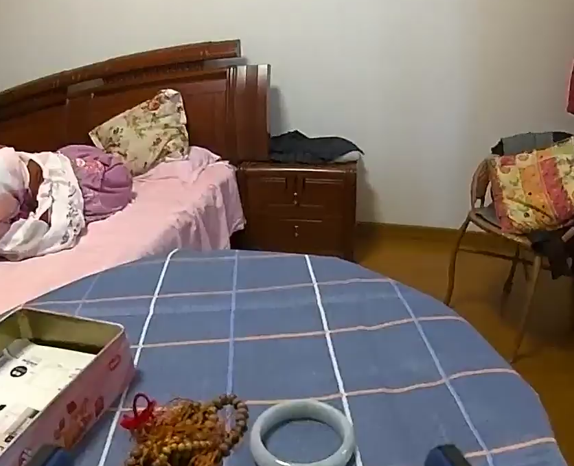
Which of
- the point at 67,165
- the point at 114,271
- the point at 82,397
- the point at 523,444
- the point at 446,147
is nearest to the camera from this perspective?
the point at 523,444

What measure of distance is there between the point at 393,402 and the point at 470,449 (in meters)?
0.075

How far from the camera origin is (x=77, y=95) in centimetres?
205.7

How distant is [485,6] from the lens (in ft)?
5.901

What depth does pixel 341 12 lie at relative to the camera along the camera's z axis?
1931 mm

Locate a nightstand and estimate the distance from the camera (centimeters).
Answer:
(299, 202), 188.1 centimeters

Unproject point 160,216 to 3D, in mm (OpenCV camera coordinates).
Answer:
(-396, -61, 1296)

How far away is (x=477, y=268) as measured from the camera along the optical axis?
193.6 cm

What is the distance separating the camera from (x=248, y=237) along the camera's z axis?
1.965 meters

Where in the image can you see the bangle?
(303, 443)

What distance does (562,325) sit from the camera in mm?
1454

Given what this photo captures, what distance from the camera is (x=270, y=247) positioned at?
6.457ft

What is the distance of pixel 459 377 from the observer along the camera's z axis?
12.63 inches

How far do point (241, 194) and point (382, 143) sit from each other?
79.6cm

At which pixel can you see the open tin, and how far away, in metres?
(12, 386), 0.309 metres

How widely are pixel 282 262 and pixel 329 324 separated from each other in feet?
0.477

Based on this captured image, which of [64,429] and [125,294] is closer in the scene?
[64,429]

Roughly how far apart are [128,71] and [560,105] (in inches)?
89.88

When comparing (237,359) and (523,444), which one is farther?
(237,359)

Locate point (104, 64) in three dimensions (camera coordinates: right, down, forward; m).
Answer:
(-0.939, -0.971, 2.022)

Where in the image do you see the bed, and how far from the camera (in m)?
(121, 230), 1.179 m

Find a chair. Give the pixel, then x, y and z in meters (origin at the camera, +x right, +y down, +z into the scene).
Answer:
(523, 241), at (0.762, -0.011, 1.213)

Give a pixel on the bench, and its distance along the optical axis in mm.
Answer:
(428,340), 373 mm
